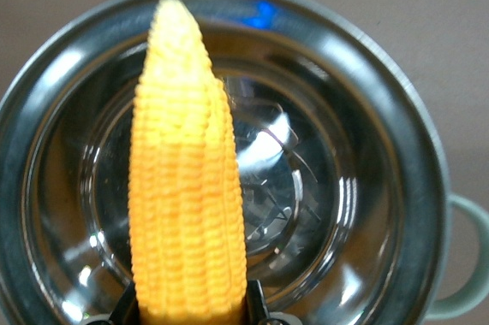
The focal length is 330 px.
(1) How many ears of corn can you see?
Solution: Just one
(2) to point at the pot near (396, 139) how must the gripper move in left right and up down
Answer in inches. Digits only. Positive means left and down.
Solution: (-4.2, -3.0)
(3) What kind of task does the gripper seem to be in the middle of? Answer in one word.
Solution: Pick-and-place
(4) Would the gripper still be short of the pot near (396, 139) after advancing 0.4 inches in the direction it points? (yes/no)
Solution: Yes
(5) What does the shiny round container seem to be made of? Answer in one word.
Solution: Metal
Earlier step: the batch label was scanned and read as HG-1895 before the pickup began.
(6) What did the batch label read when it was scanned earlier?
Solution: HG-1895
